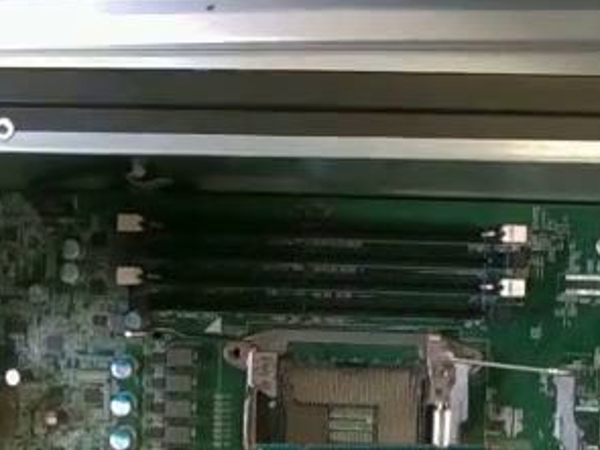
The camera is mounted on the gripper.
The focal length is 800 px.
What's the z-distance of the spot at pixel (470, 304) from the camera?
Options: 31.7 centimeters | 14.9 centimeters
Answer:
31.7 centimeters
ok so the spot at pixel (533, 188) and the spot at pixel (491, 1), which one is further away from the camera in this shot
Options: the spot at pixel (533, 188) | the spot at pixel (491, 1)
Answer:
the spot at pixel (491, 1)
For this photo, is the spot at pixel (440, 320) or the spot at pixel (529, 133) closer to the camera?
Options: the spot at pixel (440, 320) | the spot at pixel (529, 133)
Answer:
the spot at pixel (529, 133)
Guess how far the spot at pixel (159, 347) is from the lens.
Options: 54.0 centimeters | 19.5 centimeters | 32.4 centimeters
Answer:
32.4 centimeters
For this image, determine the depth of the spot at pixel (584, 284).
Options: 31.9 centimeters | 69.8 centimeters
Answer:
31.9 centimeters
